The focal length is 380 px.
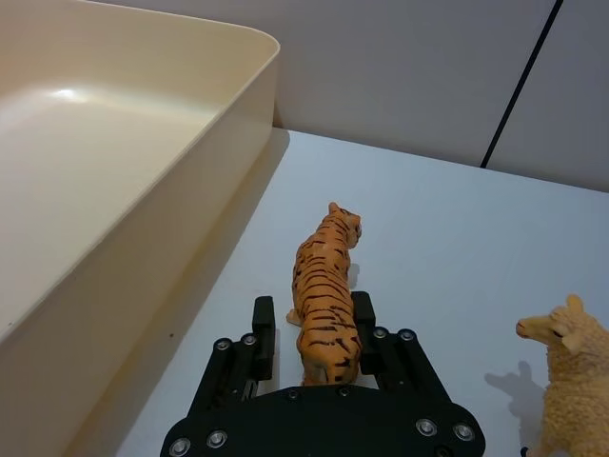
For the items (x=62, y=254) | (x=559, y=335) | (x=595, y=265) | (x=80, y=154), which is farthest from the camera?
(x=80, y=154)

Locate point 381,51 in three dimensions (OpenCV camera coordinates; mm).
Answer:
(62, -139, 293)

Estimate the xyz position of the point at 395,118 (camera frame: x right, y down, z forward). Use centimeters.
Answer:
(8.1, -9.6, 32.7)

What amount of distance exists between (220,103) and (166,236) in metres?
0.194

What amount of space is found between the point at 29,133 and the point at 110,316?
0.239 meters

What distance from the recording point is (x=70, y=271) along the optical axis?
0.110 metres

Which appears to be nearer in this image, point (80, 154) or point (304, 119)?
point (80, 154)

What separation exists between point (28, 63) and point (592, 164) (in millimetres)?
489

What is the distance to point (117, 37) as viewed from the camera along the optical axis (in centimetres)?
31.7

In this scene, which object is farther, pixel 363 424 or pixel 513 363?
pixel 513 363

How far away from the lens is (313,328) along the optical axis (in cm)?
14.6

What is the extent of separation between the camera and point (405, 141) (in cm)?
33.8

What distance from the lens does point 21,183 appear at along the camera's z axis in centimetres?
25.7

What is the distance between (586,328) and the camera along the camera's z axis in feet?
0.421

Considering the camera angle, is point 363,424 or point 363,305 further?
point 363,305

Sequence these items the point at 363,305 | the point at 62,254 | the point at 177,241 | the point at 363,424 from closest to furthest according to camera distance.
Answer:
the point at 363,424
the point at 363,305
the point at 177,241
the point at 62,254

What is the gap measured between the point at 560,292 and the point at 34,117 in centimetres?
41.8

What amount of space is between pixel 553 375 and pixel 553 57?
0.240m

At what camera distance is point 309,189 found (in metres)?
0.285

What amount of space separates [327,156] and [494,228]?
14.2cm

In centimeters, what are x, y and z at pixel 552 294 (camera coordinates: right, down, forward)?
(15.7, 4.1, 23.3)

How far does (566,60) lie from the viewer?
27.0cm

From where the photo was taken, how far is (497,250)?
0.257 m
